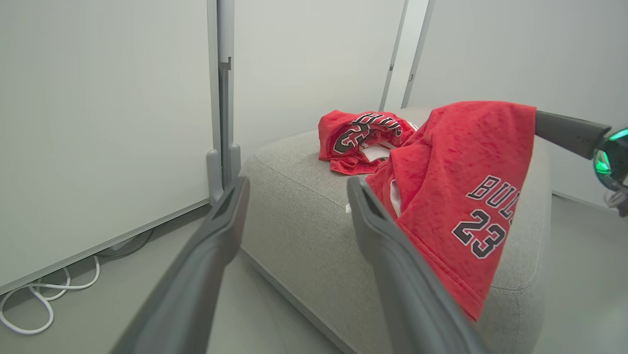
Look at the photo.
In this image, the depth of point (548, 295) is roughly 715 mm.
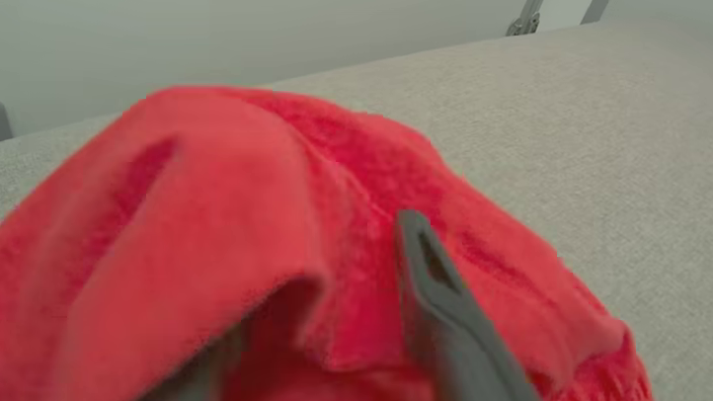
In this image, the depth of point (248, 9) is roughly 616 mm.
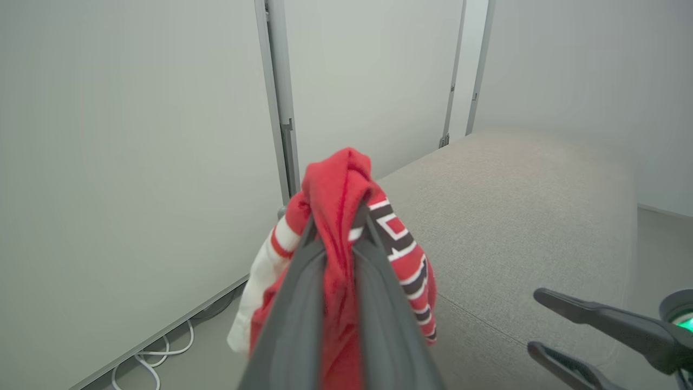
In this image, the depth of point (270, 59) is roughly 644 mm.
